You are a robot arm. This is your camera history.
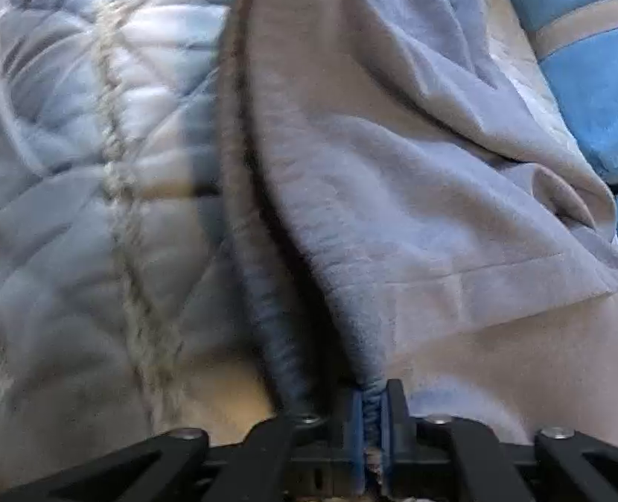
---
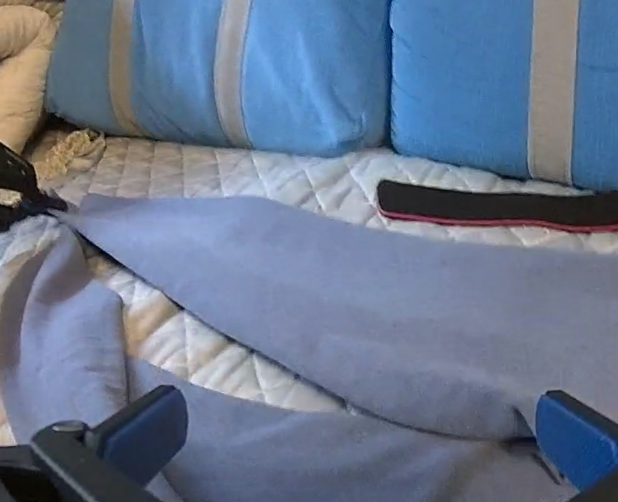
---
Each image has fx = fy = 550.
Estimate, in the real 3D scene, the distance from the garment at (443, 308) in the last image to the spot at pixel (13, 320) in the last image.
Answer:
14.3 inches
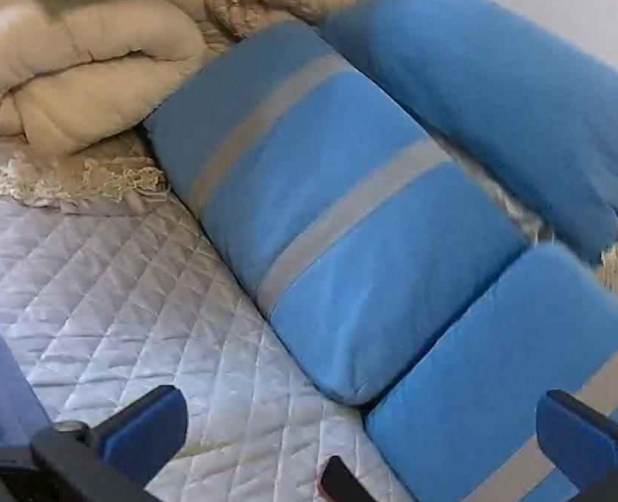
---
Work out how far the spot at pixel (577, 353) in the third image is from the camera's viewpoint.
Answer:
21.9 inches
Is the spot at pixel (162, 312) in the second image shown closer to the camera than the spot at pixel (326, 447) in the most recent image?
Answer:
Yes
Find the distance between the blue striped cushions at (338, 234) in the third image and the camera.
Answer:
28.6 inches
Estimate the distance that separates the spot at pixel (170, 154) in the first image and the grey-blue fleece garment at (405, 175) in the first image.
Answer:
3.6 inches
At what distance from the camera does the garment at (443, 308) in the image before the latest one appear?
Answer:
15.1 inches
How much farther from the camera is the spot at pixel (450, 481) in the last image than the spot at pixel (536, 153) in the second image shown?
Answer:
3.2 inches
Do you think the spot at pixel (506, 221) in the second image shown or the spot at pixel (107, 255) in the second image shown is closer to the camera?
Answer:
The spot at pixel (506, 221) in the second image shown
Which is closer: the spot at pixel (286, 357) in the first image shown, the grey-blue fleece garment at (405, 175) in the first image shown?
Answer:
The spot at pixel (286, 357) in the first image shown
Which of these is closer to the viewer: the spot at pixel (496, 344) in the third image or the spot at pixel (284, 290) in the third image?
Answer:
The spot at pixel (496, 344) in the third image
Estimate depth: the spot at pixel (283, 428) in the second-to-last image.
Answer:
11.4 inches
